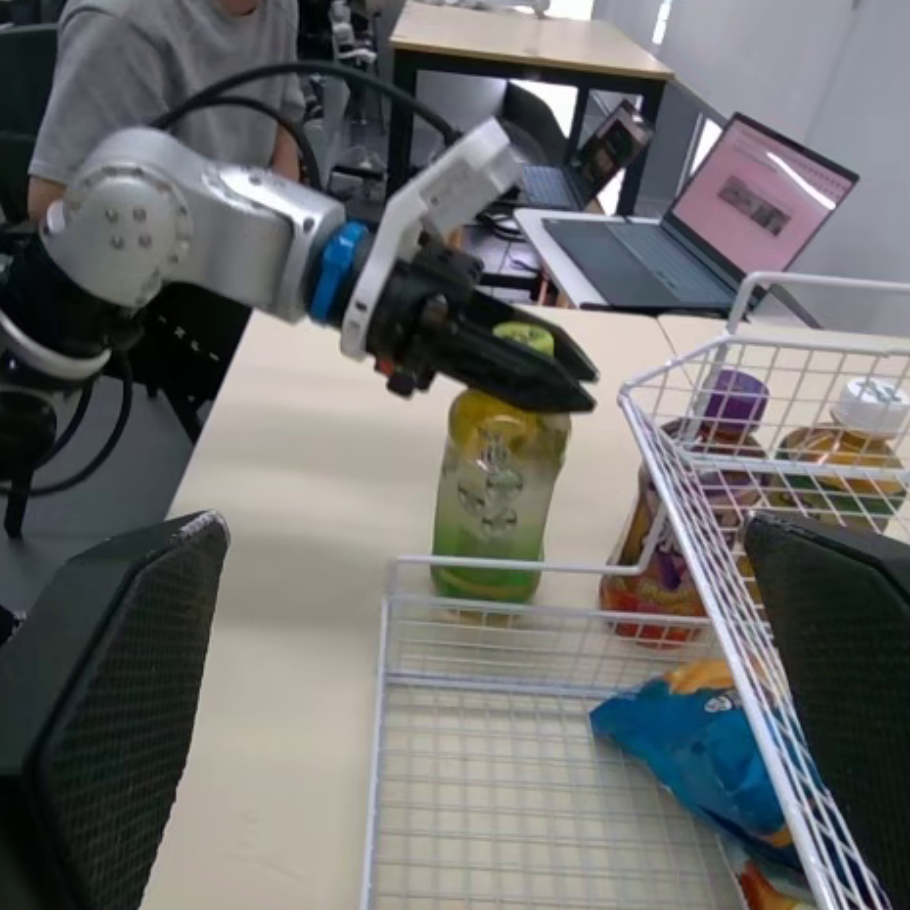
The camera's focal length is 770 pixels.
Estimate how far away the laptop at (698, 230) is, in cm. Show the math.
True size ≈ 39.3 cm
Opposite edges: (598, 288), (826, 158)
Size in pixels = √((826 − 598)² + (288 − 158)²) = 262 px
Depth = focal length × true size ÷ size in pixels = 770 × 39.3 ÷ 262 = 115.5 cm
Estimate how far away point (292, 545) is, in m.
0.471
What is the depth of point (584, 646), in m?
0.425
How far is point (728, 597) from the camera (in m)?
0.222
